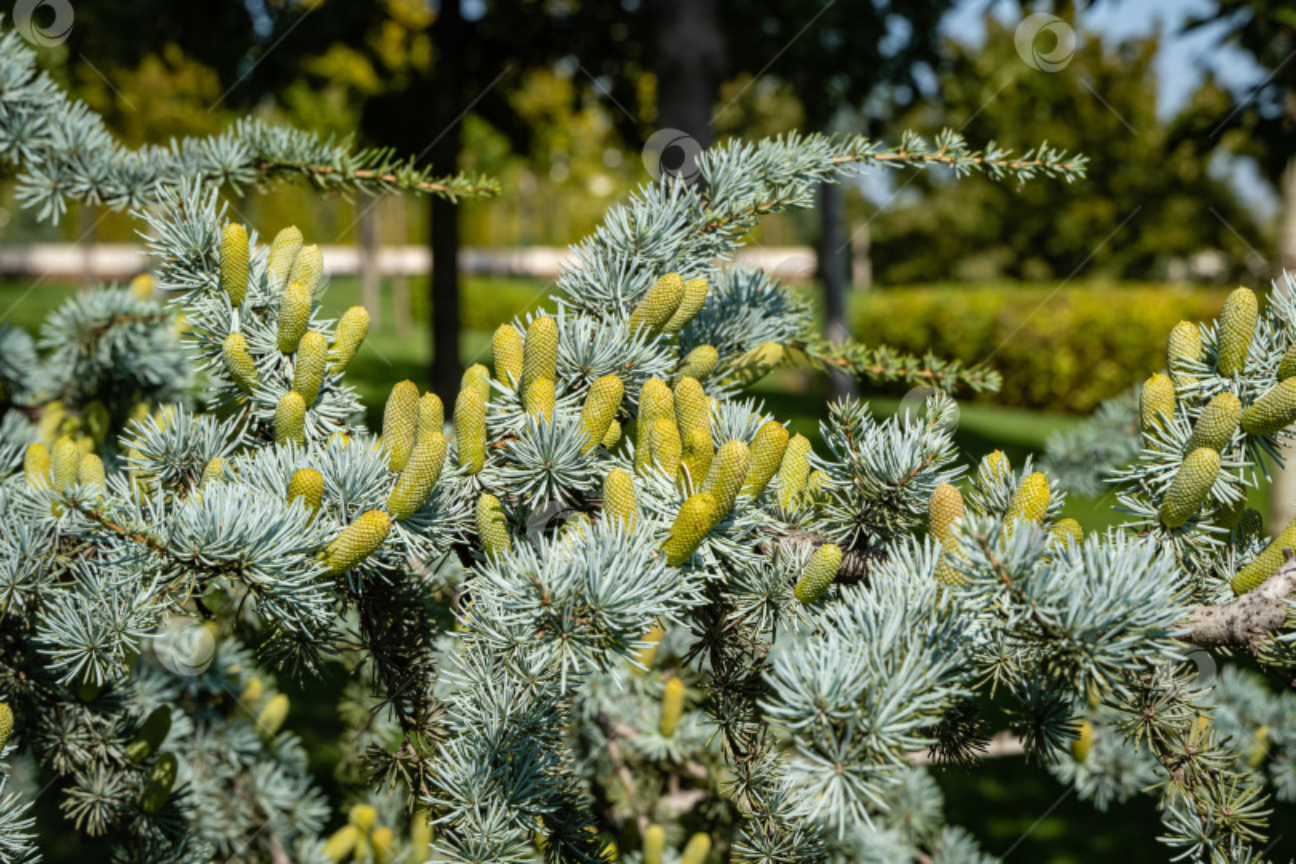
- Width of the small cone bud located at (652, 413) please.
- 1.6 cm wide.
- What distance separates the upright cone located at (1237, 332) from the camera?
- 70.9 cm.
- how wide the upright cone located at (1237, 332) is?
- About 1.7 cm.
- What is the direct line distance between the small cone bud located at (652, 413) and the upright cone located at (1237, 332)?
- ~28.3 cm
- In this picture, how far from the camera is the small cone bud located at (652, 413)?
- Approximately 70.7 cm.
